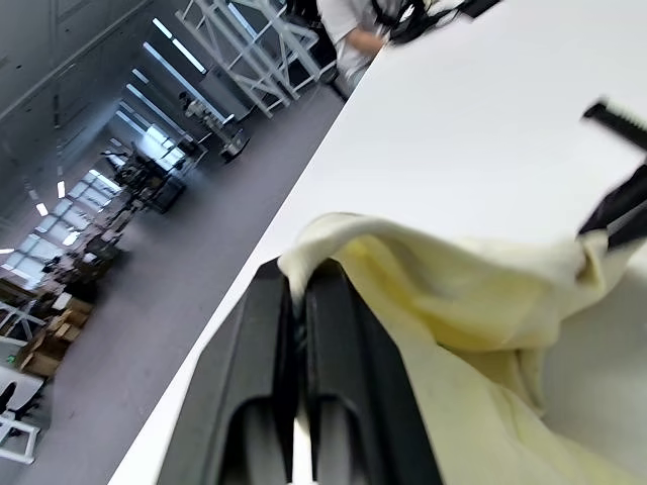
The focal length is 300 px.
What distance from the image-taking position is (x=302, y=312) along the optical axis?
70mm

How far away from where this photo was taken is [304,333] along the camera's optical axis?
0.225 ft

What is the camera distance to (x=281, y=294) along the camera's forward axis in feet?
0.226

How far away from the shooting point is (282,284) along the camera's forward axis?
72mm

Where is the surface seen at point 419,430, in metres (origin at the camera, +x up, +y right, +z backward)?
(-0.030, 0.017, -0.053)

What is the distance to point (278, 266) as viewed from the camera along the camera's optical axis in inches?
2.99

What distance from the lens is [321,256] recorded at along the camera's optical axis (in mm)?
75

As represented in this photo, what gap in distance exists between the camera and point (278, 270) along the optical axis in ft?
0.252

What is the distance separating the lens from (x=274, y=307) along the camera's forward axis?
0.216 feet

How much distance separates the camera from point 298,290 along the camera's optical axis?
0.233 ft

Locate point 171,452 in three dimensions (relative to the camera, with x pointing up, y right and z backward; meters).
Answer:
(-0.032, -0.025, -0.050)

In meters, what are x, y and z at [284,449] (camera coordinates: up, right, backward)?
(-0.038, -0.007, -0.061)
